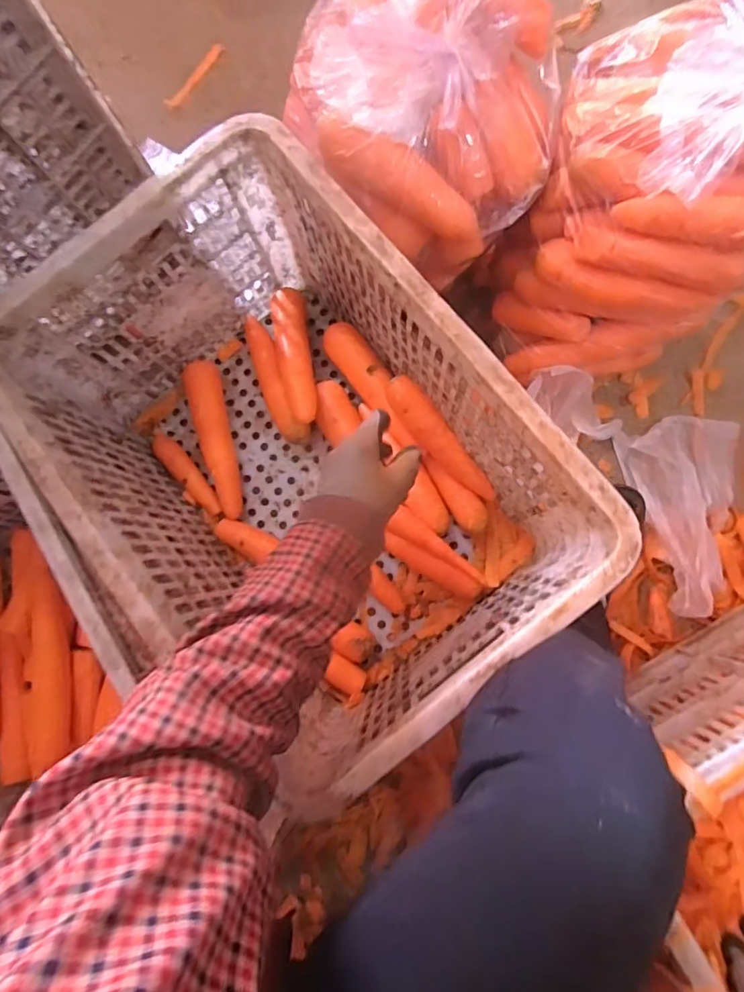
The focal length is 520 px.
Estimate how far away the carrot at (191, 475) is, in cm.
68.3
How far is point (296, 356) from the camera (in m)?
0.636
